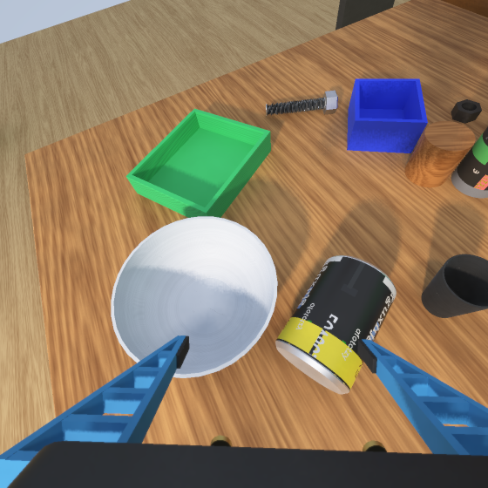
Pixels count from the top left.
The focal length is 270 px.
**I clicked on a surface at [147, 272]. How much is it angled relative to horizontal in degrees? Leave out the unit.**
62

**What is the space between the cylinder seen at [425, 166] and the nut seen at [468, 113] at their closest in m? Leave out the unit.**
0.103

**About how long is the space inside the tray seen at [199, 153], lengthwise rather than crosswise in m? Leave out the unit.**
0.159

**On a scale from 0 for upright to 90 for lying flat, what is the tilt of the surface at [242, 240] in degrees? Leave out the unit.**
18

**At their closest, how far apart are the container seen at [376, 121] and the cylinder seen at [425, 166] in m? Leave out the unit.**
0.014

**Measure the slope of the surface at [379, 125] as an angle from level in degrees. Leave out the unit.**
88

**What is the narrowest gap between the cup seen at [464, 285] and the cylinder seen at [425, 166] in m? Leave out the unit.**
0.140

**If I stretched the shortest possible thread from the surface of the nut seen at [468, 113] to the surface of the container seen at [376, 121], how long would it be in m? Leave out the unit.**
0.067

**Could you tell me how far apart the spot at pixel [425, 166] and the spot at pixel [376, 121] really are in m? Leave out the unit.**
0.090

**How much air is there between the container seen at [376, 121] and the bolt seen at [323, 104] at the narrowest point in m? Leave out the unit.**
0.020

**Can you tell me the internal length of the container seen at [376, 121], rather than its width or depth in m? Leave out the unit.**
0.091

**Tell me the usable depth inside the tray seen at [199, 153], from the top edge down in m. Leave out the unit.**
0.032

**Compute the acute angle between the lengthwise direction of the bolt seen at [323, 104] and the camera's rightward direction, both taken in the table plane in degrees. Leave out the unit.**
1

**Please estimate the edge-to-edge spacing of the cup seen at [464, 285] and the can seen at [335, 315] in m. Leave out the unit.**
0.039

